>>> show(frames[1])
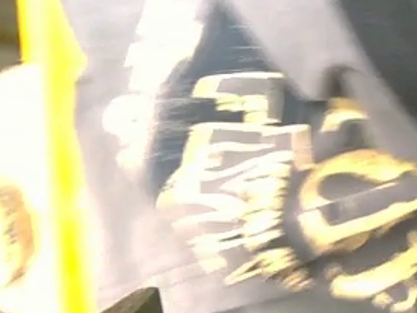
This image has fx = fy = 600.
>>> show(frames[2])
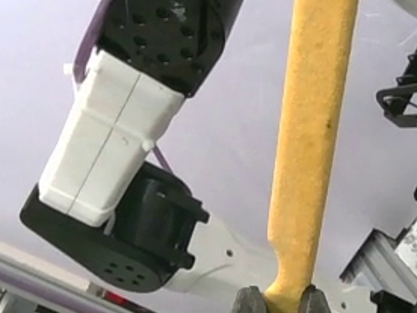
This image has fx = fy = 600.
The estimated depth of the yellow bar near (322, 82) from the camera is 12 cm.
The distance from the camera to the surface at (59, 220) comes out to 46 cm.
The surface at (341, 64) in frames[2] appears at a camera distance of 11 cm.
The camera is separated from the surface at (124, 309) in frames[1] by 13 cm.
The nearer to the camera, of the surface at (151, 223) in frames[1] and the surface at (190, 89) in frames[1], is the surface at (190, 89) in frames[1].
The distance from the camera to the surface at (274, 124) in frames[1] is 20 cm.
